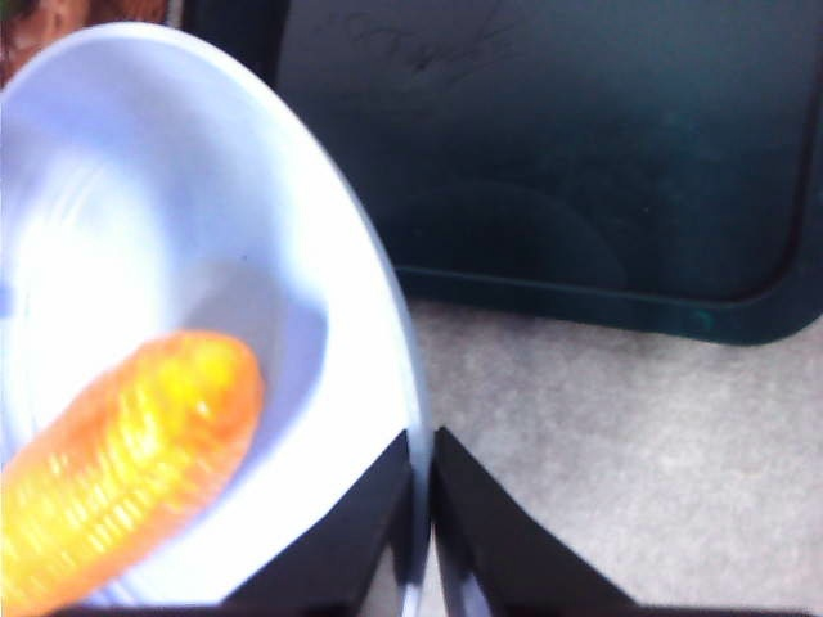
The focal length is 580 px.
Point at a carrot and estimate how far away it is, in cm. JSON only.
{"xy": [152, 440], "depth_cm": 12.7}
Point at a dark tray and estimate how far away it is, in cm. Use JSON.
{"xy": [598, 161], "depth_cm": 17.7}
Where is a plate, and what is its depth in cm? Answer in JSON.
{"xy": [172, 202], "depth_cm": 15.7}
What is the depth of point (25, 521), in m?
0.137
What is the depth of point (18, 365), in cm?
20.2
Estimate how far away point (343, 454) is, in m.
0.132
